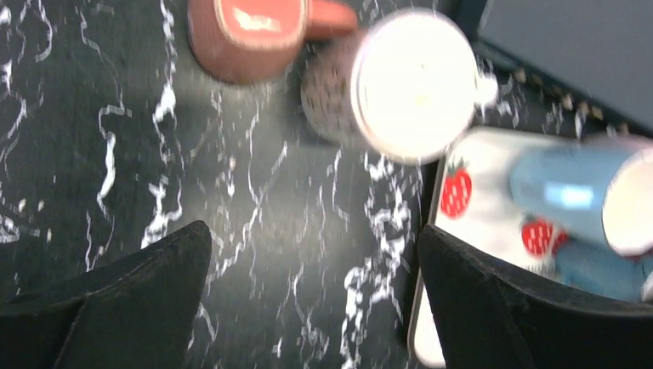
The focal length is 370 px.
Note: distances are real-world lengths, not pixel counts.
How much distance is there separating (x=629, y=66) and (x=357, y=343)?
0.385m

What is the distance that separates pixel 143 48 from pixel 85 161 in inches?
3.71

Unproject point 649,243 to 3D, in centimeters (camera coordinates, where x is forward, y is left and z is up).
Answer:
(30.8, -26.9, -4.9)

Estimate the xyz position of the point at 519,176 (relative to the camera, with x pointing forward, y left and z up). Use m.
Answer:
(0.378, -0.197, 0.008)

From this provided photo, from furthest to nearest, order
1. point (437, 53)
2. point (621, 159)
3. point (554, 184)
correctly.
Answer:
point (554, 184), point (621, 159), point (437, 53)

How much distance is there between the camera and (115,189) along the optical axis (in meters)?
0.280

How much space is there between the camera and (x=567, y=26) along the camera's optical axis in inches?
12.95

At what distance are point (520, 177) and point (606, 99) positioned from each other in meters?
0.109

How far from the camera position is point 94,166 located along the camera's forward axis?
0.272 metres

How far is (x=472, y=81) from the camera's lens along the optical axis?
0.224 meters

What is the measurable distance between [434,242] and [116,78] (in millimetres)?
254

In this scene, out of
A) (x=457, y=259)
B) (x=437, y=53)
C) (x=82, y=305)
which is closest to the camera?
(x=82, y=305)

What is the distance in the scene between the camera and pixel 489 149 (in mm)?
378

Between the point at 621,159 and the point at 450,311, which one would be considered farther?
the point at 621,159

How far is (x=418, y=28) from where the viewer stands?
8.21 inches

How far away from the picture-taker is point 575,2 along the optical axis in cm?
32.6

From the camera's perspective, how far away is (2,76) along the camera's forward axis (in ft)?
0.799

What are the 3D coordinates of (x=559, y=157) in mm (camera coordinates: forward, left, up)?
(343, -216, 25)

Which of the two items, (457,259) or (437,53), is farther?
(437,53)

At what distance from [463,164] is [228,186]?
230mm

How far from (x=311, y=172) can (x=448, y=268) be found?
220mm

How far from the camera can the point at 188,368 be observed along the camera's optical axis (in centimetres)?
32.8

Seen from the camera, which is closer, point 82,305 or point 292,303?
point 82,305
